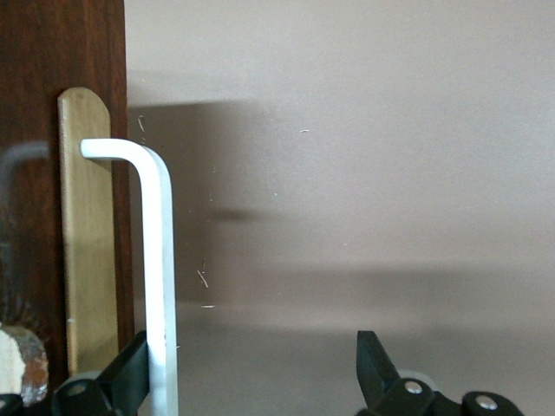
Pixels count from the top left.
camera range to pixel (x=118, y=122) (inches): 7
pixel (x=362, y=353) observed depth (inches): 5
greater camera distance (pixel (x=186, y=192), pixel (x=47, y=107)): pixel (x=186, y=192)
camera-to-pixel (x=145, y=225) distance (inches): 5
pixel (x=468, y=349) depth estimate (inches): 10
